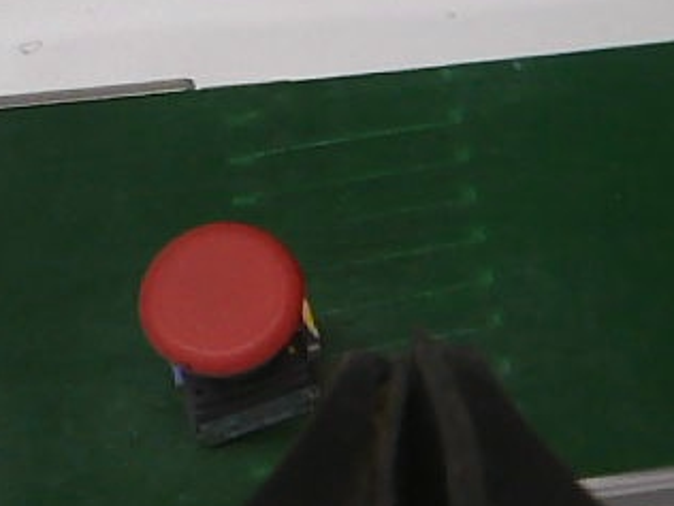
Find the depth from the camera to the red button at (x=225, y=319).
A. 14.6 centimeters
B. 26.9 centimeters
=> B. 26.9 centimeters
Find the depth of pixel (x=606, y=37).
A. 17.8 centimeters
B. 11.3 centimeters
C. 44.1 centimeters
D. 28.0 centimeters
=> C. 44.1 centimeters
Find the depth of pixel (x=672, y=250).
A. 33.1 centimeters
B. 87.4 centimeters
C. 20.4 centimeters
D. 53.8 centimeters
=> A. 33.1 centimeters
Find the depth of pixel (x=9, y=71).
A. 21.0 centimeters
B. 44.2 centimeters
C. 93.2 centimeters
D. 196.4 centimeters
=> B. 44.2 centimeters
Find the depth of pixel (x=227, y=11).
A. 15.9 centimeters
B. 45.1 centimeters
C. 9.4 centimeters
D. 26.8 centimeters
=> B. 45.1 centimeters
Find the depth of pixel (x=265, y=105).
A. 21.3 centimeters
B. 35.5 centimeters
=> B. 35.5 centimeters
